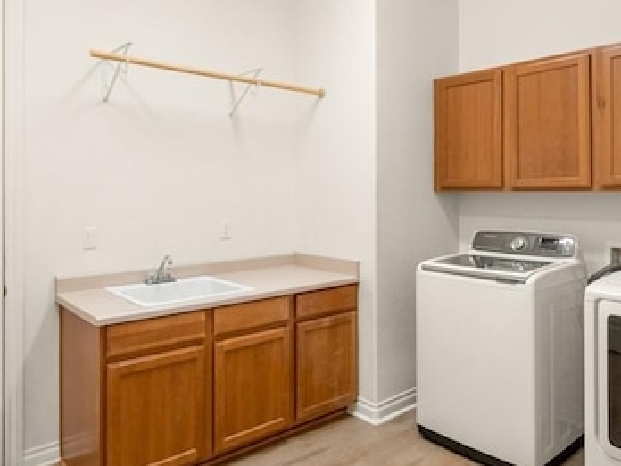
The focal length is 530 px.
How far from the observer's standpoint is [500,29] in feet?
11.1

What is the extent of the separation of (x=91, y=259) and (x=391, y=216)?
1.71 metres

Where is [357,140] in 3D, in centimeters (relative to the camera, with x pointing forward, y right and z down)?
(318, 28, -57)

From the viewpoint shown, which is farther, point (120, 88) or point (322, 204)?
point (322, 204)

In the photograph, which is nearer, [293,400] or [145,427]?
[145,427]

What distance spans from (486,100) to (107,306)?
2374mm

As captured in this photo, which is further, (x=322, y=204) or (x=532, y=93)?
(x=322, y=204)

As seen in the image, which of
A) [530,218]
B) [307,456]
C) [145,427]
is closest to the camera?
[145,427]

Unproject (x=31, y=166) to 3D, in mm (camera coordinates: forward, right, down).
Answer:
(2523, -1356, -325)

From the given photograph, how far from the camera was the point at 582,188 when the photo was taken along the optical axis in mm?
2770

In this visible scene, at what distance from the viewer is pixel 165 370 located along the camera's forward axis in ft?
7.92

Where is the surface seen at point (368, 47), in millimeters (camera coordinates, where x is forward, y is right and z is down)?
(3082, 342, -1104)

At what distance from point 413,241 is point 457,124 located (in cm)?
79

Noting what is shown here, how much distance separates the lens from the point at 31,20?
247 centimetres

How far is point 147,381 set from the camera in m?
2.36

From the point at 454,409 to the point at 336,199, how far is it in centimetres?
136

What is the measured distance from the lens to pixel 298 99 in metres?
3.50

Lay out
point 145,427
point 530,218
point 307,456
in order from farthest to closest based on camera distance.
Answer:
1. point 530,218
2. point 307,456
3. point 145,427

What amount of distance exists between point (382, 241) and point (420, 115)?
864 mm

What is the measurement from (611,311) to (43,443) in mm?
2677

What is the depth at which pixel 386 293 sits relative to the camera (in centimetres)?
323

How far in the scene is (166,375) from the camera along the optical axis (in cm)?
242

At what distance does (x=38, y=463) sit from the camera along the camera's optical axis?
2638 millimetres
